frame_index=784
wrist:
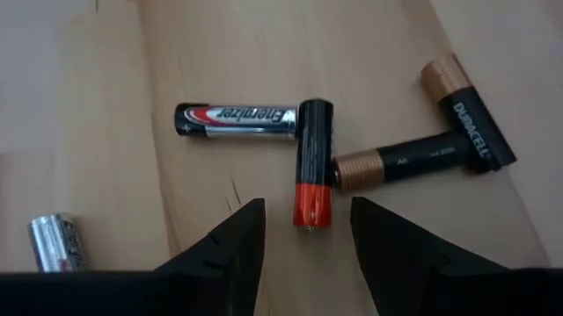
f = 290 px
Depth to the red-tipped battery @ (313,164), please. ~10.7 cm
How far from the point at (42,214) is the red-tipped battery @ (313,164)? ~11.8 cm
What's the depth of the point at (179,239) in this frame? ~11.5 cm
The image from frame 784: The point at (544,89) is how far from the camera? ~11.8 cm
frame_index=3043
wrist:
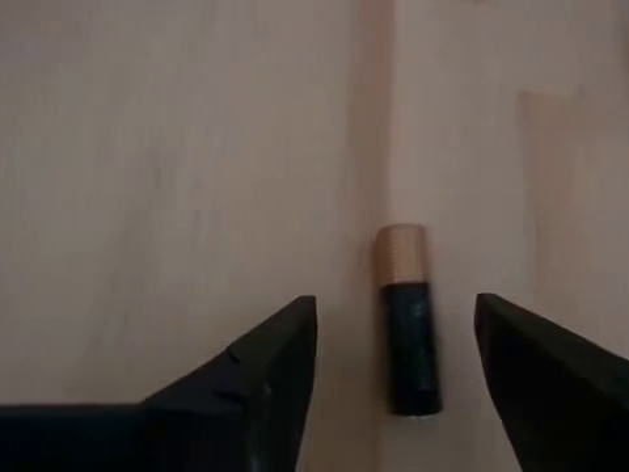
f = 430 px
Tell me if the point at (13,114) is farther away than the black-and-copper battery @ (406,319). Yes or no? yes
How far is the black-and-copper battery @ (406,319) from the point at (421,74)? ~8.5 cm
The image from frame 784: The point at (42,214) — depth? ~12.2 cm
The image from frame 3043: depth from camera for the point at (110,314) ~11.1 cm
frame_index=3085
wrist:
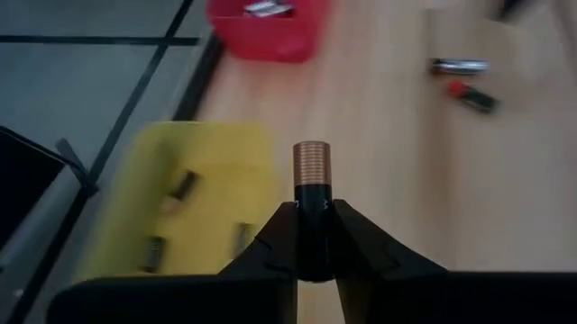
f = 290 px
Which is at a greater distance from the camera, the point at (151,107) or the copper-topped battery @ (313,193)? the point at (151,107)
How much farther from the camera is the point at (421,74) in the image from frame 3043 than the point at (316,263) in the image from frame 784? 3.2 cm
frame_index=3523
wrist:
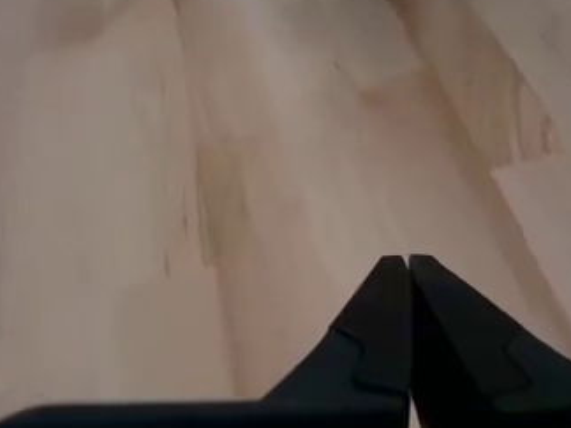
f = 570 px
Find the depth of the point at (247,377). ~23.2 cm
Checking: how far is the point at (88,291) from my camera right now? ~26.4 cm
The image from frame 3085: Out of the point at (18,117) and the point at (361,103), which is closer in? the point at (361,103)
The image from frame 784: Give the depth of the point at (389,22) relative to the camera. ~13.2 cm
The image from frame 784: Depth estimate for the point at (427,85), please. ~12.0 cm
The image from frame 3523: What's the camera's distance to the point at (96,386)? ~23.9 cm
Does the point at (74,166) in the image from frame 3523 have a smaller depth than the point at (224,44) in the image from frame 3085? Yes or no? yes
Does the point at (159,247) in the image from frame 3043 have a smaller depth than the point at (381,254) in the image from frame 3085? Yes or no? no
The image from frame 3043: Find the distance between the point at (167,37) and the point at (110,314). ~8.4 cm
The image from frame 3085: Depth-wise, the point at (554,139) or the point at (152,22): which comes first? the point at (554,139)
